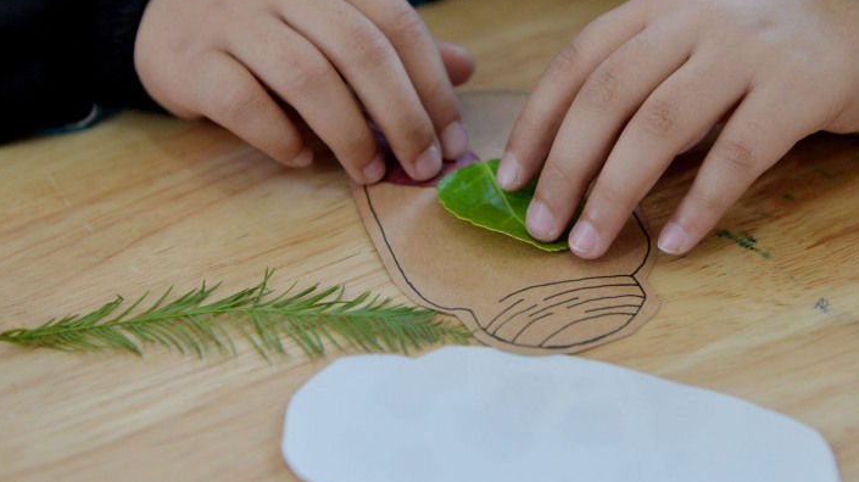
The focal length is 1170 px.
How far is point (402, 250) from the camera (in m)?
0.330
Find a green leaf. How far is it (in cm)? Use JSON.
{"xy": [490, 202], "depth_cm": 33.7}
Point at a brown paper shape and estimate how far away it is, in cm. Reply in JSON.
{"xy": [505, 263], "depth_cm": 32.6}
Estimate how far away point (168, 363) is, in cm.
29.6
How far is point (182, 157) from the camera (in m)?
0.370
